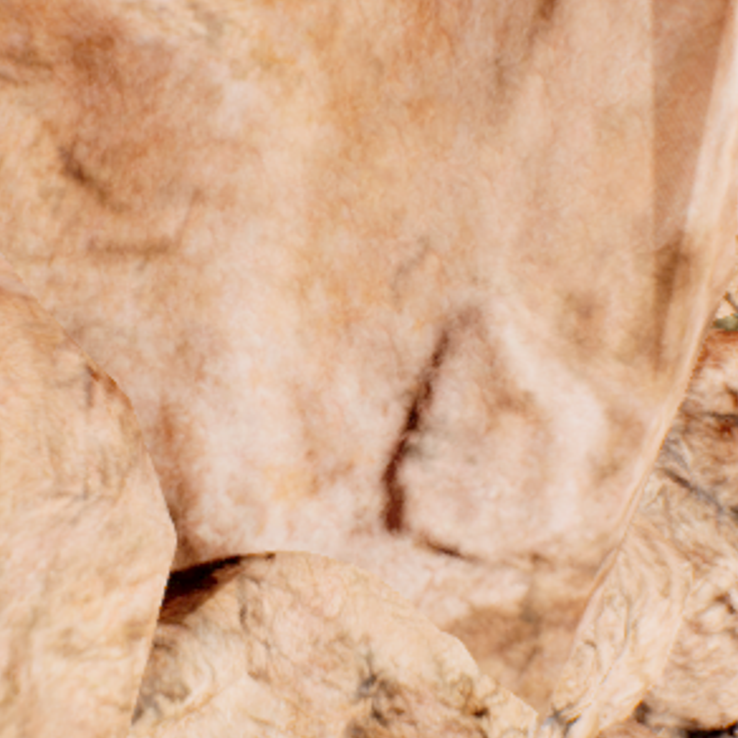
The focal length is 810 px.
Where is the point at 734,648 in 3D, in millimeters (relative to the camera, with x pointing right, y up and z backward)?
(3785, -2894, -9026)

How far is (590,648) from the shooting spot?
446 cm

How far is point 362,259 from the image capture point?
3843 mm

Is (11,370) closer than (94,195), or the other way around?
(11,370)

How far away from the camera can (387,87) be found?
3758mm

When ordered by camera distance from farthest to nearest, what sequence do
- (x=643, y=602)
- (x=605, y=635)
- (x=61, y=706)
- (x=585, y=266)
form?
(x=643, y=602), (x=605, y=635), (x=585, y=266), (x=61, y=706)

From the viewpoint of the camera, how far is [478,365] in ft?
12.7

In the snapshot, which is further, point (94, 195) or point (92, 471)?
point (94, 195)

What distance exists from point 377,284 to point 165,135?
1.31 meters

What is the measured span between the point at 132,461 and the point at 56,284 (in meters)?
1.53

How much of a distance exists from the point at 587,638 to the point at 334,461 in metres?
1.72

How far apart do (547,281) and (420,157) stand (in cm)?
83

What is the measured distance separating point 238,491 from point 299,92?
77.1 inches

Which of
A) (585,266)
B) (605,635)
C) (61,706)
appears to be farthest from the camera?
(605,635)

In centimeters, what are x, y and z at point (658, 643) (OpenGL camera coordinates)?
(179, -170, -537)

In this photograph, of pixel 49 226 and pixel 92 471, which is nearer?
pixel 92 471

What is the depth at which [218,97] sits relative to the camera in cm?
386

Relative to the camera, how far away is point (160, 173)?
154 inches

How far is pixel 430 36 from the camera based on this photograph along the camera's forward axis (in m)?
3.70

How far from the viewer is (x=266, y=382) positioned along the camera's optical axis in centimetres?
391

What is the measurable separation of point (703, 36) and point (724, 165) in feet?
1.87

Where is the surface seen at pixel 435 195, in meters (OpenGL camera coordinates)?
(0.30, 0.83, -3.81)

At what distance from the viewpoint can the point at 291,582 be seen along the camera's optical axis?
3937 millimetres
